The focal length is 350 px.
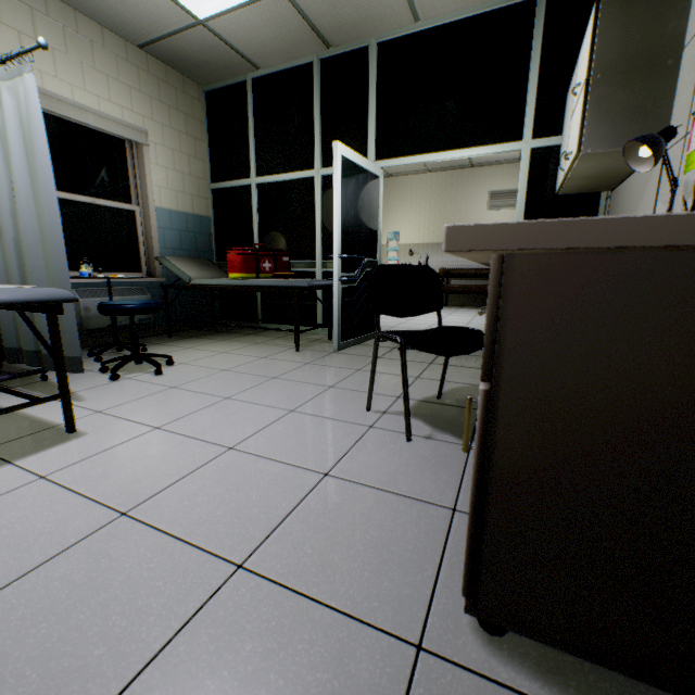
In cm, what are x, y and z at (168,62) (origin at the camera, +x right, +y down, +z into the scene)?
(-216, -345, 421)

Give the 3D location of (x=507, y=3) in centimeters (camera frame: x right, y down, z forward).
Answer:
(148, -317, 320)

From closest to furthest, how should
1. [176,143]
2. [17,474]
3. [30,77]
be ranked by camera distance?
[17,474], [30,77], [176,143]

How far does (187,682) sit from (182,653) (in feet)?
0.21

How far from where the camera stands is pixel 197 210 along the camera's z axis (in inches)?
192

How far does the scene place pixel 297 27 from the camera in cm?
360

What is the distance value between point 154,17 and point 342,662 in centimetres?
519

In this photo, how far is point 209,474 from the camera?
1404mm

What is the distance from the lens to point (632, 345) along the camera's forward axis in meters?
0.56

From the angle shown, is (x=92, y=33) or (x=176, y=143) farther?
(x=176, y=143)

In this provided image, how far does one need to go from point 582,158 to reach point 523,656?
2546 mm

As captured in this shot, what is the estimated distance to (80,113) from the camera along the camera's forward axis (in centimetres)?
346

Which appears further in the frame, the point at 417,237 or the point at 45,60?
the point at 417,237

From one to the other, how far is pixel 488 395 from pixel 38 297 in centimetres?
179

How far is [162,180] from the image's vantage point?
14.4ft

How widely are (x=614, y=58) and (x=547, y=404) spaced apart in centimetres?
243

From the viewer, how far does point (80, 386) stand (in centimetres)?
248

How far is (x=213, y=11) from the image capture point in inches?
133

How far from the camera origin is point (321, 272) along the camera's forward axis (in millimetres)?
4539

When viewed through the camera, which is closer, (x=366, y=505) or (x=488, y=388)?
(x=488, y=388)

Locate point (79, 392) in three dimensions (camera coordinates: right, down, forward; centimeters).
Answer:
(-181, 30, 235)

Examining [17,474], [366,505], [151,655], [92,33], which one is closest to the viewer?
[151,655]

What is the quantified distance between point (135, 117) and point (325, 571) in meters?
5.06
